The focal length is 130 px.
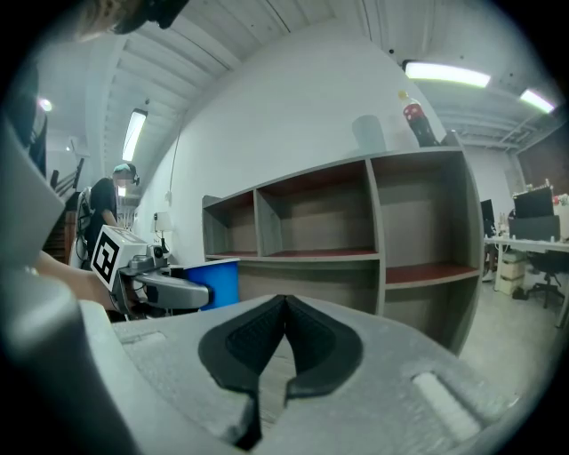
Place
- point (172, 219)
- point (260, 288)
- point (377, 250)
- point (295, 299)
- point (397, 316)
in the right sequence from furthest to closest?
point (172, 219)
point (260, 288)
point (397, 316)
point (377, 250)
point (295, 299)

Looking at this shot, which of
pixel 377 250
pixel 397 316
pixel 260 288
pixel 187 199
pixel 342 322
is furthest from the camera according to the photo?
pixel 187 199

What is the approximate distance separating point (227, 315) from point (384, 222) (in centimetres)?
42.2

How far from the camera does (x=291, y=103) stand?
49.2cm

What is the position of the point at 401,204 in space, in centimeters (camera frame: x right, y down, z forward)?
(33.1, -6.4, 31.0)

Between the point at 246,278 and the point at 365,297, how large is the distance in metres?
0.48

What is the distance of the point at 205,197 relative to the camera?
546mm

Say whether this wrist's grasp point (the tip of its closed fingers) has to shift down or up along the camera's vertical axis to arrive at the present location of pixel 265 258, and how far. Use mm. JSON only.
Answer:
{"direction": "down", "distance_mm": 35}

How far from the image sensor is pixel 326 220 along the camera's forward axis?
16.51 inches

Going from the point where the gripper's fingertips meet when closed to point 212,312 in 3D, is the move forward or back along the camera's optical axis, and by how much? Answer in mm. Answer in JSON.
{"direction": "back", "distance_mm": 40}

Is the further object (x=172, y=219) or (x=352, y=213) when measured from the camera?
(x=172, y=219)

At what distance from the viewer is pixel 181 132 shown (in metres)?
1.17

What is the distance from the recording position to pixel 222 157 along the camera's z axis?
0.70 meters

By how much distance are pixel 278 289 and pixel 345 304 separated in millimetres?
250

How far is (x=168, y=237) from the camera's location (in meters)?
1.11

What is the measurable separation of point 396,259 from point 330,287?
0.22 m

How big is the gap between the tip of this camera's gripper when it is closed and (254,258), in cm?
29.5

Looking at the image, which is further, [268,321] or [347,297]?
[347,297]

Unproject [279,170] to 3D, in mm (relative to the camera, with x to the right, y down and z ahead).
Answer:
(-24, -229, 512)

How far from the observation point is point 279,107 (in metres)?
0.52

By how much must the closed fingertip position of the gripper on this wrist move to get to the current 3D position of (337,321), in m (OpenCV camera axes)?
(0.036, 0.000, -0.043)

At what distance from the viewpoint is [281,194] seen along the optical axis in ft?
1.52

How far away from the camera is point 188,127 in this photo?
106.7 centimetres

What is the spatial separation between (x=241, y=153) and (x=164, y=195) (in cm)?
137.0

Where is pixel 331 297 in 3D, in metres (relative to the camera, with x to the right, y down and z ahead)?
(0.151, 0.232, 0.402)

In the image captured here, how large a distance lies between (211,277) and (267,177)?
481mm
